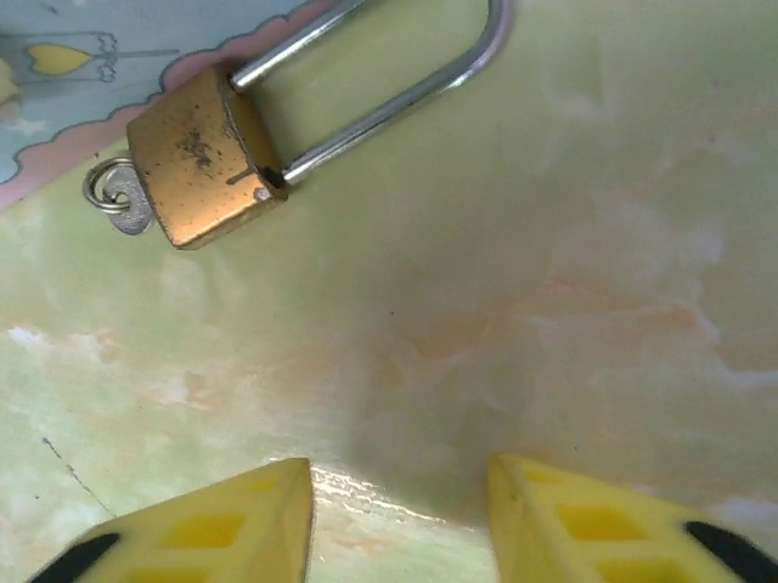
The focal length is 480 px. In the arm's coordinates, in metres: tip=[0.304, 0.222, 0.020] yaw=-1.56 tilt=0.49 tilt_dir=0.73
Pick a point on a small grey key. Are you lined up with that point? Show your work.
Small grey key: at (123, 208)
Spot straight below the gripper: (412, 462)
Gap right in the image ≈ -0.072 m
Gap up in the image ≈ 0.058 m
Image right, in the arm's axes = (cos(yaw), sin(yaw)) = (cos(-1.56), sin(-1.56)) = (0.011, -1.000)
Image up, in the arm's axes = (-sin(yaw), cos(yaw)) = (1.000, 0.011)
Move = gap right × image right + gap up × image up = -0.072 × (0.011, -1.000) + 0.058 × (1.000, 0.011) = (0.057, 0.073) m
Target = tip + move = (0.304, 0.222) + (0.057, 0.073) = (0.361, 0.295) m
Length of the move = √(0.057² + 0.073²) = 0.093 m
Lined up (within 0.02 m)? 0.093 ≥ 0.02, so no
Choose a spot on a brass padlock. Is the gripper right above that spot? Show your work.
Brass padlock: at (201, 157)
Spot straight below the gripper: (412, 462)
Gap right in the image ≈ -0.037 m
Gap up in the image ≈ 0.064 m
Image right, in the arm's axes = (cos(yaw), sin(yaw)) = (cos(-1.56), sin(-1.56)) = (0.011, -1.000)
Image up, in the arm's axes = (-sin(yaw), cos(yaw)) = (1.000, 0.011)
Move = gap right × image right + gap up × image up = -0.037 × (0.011, -1.000) + 0.064 × (1.000, 0.011) = (0.064, 0.038) m
Target = tip + move = (0.304, 0.222) + (0.064, 0.038) = (0.368, 0.260) m
Length of the move = √(0.064² + 0.038²) = 0.074 m
Lined up (within 0.02 m)? 0.074 ≥ 0.02, so no
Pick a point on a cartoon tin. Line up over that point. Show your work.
Cartoon tin: at (85, 62)
Spot straight below the gripper: (412, 462)
Gap right in the image ≈ -0.050 m
Gap up in the image ≈ 0.081 m
Image right, in the arm's axes = (cos(yaw), sin(yaw)) = (cos(-1.56), sin(-1.56)) = (0.011, -1.000)
Image up, in the arm's axes = (-sin(yaw), cos(yaw)) = (1.000, 0.011)
Move = gap right × image right + gap up × image up = -0.050 × (0.011, -1.000) + 0.081 × (1.000, 0.011) = (0.080, 0.051) m
Target = tip + move = (0.304, 0.222) + (0.080, 0.051) = (0.384, 0.273) m
Length of the move = √(0.080² + 0.051²) = 0.095 m
Lined up to begin with (within 0.02 m)? 0.095 ≥ 0.02, so no
